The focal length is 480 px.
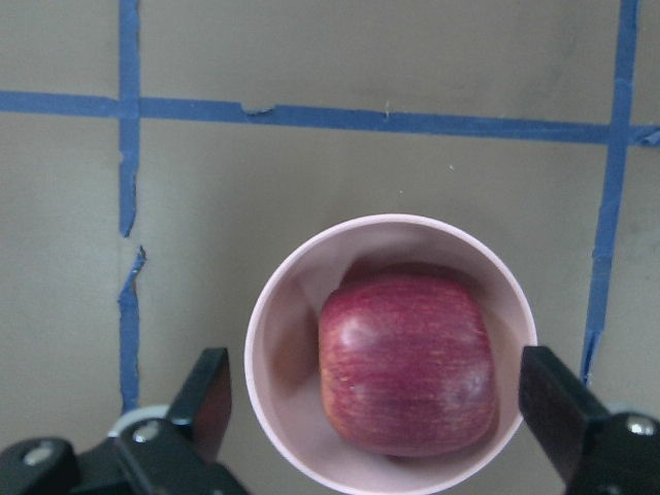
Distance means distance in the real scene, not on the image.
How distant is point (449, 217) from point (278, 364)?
0.110 m

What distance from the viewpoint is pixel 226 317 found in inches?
9.69

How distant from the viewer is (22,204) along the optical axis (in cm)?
23.6

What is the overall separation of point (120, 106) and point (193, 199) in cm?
5.6

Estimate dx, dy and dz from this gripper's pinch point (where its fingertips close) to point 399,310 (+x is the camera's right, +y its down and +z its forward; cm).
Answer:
(1.2, -1.3, 2.9)

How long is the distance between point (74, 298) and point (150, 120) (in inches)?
3.83

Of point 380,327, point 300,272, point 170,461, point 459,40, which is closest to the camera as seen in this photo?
point 170,461

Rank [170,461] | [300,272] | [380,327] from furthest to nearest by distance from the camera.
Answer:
[300,272], [380,327], [170,461]

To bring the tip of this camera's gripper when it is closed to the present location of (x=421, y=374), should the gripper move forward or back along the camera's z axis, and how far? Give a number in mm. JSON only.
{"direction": "forward", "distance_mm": 23}

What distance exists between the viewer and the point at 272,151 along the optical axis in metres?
0.237

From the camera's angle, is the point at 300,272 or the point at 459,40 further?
the point at 459,40

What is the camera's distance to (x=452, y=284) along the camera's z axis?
0.204 metres

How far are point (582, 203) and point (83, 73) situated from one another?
0.253 meters

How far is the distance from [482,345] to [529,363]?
51 millimetres

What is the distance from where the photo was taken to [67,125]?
233mm

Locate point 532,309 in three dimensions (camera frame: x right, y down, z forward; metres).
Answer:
(0.101, 0.033, 0.250)

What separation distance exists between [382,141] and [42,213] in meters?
0.171

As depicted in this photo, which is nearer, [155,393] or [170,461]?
[170,461]

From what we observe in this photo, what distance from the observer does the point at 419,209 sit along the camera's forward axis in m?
0.243

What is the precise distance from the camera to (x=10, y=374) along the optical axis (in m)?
0.246

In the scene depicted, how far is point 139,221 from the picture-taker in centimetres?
23.9

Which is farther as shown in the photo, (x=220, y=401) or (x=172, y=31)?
(x=172, y=31)

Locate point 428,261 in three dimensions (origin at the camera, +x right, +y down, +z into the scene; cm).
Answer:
(4.1, 0.7, 22.0)

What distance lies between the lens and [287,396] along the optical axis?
21.5 cm

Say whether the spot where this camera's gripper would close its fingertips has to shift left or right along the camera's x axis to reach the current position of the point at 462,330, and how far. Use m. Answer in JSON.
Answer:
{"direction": "right", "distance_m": 0.037}

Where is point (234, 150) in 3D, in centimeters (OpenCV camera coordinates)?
(-5.1, -4.7, 23.6)

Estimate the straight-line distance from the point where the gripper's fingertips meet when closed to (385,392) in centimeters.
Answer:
2.9
